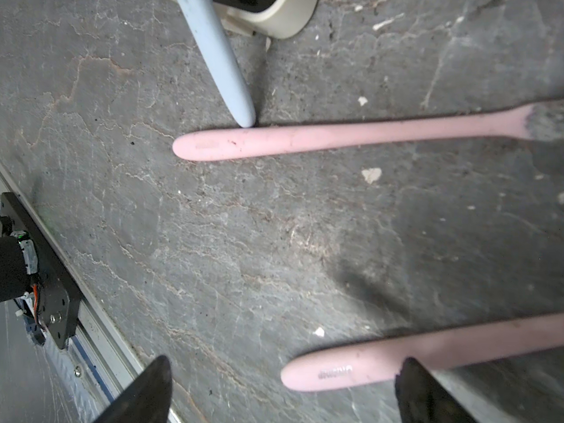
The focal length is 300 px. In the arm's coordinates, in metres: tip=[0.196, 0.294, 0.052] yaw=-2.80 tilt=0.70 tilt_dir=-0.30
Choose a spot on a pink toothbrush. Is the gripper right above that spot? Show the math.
Pink toothbrush: at (368, 362)
Where the gripper would land: (345, 318)
Error right in the picture ≈ 0.011 m
Error up in the picture ≈ -0.013 m
Picture right, in the arm's axes = (cos(yaw), sin(yaw)) = (cos(-2.80), sin(-2.80)) = (-0.942, -0.335)
Picture up, in the arm's axes = (-sin(yaw), cos(yaw)) = (0.335, -0.942)
Move = error right · picture right + error up · picture up = 0.011 · (-0.942, -0.335) + (-0.013) · (0.335, -0.942) = (-0.015, 0.009) m
New position = tip + move = (0.196, 0.294) + (-0.015, 0.009) = (0.181, 0.303) m
Distance to move = √((-0.015)² + 0.009²) = 0.017 m
Lined up (within 0.02 m)? 0.017 < 0.02, so yes
